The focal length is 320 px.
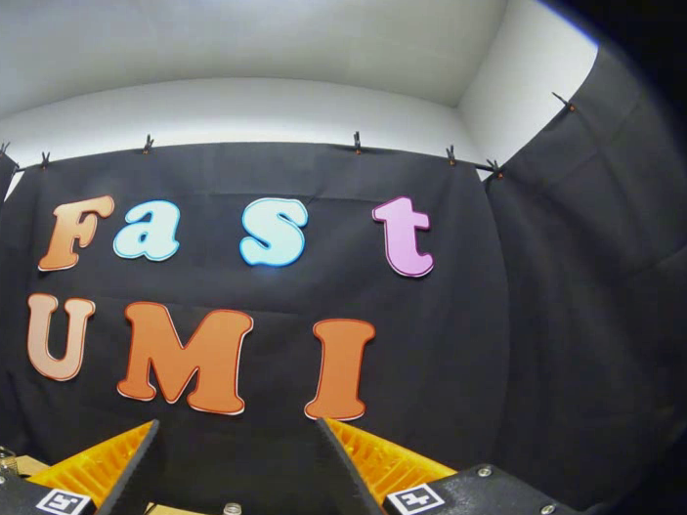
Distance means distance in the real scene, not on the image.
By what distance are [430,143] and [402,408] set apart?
6.097 feet

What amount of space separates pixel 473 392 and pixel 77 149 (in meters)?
2.354

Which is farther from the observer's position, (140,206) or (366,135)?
(366,135)

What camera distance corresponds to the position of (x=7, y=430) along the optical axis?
0.336m

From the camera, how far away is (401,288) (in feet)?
2.465

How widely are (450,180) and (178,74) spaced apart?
214.1cm

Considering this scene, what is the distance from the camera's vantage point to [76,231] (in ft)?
2.099

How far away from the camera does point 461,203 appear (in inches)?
35.54

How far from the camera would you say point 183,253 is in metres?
0.706

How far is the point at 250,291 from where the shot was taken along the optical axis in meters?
0.686

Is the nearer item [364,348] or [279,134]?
[364,348]

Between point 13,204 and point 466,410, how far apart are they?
153.2 cm

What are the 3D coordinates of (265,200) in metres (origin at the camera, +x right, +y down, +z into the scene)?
(-0.199, -0.172, 0.793)

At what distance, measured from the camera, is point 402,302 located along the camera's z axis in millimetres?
738

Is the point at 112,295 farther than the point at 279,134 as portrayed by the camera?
No

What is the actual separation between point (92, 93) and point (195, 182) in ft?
6.532

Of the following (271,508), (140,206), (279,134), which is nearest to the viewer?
(271,508)

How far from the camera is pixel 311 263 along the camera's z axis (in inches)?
29.07

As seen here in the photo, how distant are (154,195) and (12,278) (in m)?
0.556

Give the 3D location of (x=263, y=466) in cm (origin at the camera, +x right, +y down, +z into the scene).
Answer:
(-13.7, 53.3, 54.0)

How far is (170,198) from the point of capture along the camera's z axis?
765 millimetres

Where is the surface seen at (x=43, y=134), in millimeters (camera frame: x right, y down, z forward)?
(-1965, -1132, 1269)

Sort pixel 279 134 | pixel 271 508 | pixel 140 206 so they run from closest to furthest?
pixel 271 508, pixel 140 206, pixel 279 134
